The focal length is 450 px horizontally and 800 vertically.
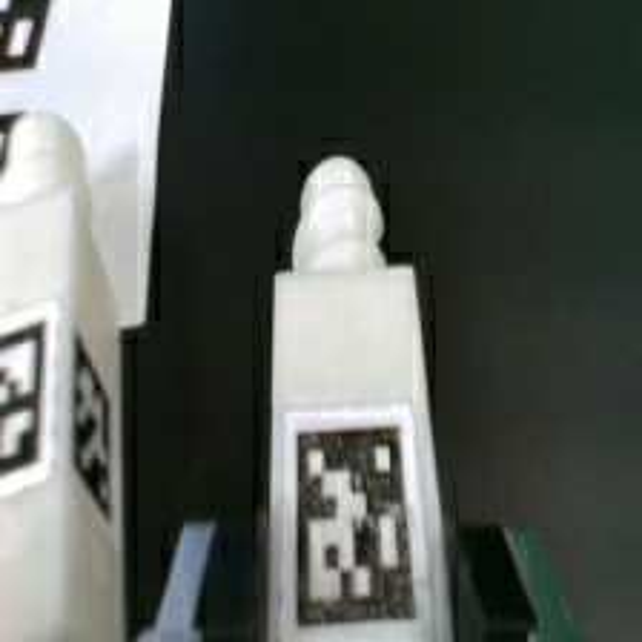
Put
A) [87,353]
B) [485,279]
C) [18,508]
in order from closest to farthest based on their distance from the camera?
[18,508] → [87,353] → [485,279]

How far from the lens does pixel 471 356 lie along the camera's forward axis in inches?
4.98

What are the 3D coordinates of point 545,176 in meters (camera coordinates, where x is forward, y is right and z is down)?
(0.149, 0.072, -0.026)

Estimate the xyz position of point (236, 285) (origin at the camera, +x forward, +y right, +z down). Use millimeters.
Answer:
(135, -27, -5)

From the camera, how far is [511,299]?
0.132 m

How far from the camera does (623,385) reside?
12.3 centimetres

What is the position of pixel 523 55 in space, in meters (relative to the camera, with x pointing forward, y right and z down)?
(0.169, 0.073, -0.054)

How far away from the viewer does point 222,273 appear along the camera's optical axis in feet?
0.447

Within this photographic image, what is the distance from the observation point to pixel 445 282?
0.135m

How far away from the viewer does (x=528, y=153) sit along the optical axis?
152mm

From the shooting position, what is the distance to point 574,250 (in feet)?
0.454

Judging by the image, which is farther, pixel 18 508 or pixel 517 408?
pixel 517 408

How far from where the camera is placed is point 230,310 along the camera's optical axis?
0.132 metres

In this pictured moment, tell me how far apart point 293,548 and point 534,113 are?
0.131 m

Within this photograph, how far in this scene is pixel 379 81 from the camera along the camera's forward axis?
0.541 ft

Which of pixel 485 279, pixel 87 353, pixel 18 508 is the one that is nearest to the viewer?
pixel 18 508

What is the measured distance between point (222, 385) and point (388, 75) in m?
0.090

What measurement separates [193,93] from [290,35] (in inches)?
1.54

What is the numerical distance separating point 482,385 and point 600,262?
0.047 m

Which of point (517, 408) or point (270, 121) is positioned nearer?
point (517, 408)

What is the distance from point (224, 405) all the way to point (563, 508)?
0.286 feet

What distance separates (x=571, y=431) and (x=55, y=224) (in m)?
0.130

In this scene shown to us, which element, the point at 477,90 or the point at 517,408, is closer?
the point at 517,408
